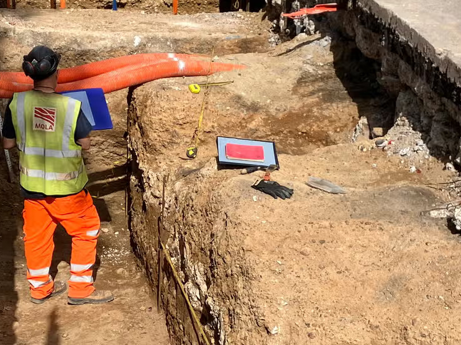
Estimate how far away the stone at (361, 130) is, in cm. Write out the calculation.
Endpoints: (360, 116), (360, 141)
True size ≈ 20.8 cm
Apparent size = 141 − 116 = 25 px
Focal length ≈ 640 px
Depth = focal length × true size ÷ apparent size = 640 × 20.8 ÷ 25 = 532.5 cm
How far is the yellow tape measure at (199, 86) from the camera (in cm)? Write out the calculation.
Endpoints: (188, 86), (233, 82)
True size ≈ 40.0 cm
Apparent size = √((233 − 188)² + (86 − 82)²) = 45 px
Depth = focal length × true size ÷ apparent size = 640 × 40.0 ÷ 45 = 568.9 cm
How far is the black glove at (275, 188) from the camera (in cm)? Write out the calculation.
Endpoints: (256, 181), (291, 197)
True size ≈ 24.4 cm
Apparent size = √((291 − 256)² + (197 − 181)²) = 38 px
Depth = focal length × true size ÷ apparent size = 640 × 24.4 ÷ 38 = 410.9 cm
